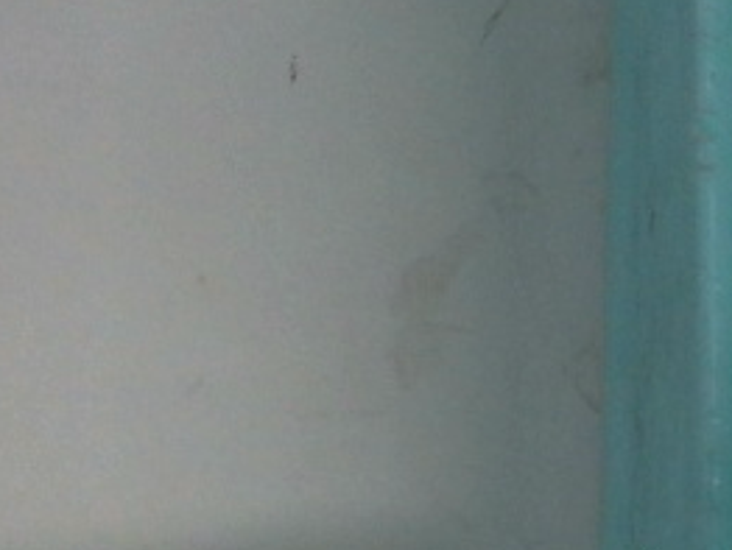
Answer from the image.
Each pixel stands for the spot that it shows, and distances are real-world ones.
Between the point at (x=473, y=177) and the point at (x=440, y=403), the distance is 0.03 metres.
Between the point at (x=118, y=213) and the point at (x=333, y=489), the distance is 0.05 metres.
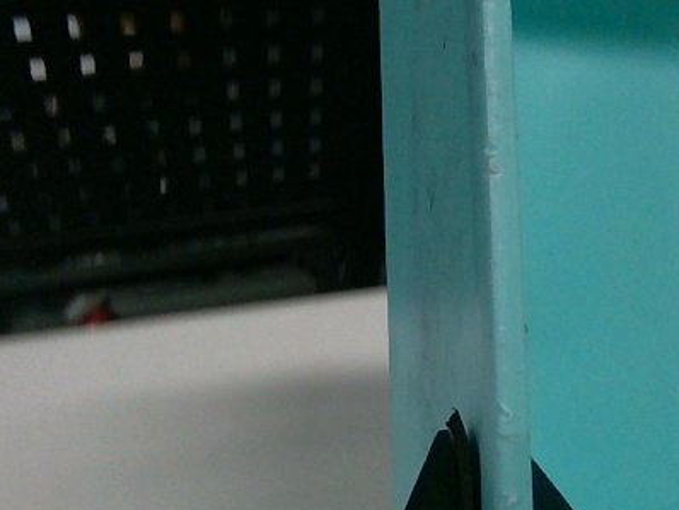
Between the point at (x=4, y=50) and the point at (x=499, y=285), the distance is 0.58 metres.
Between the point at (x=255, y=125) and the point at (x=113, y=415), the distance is 0.35 metres.
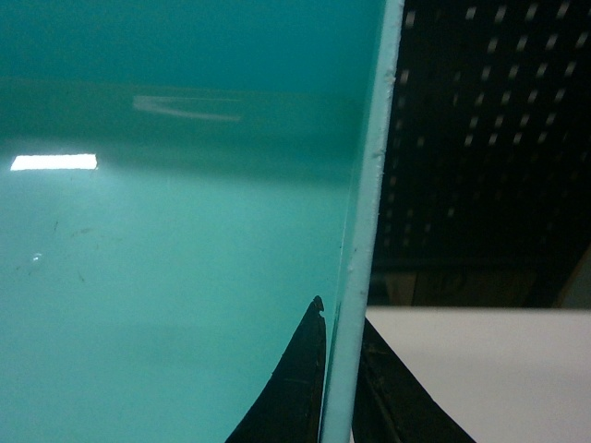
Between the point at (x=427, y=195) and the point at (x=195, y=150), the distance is 0.53 metres.
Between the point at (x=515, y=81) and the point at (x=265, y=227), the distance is 0.51 metres.
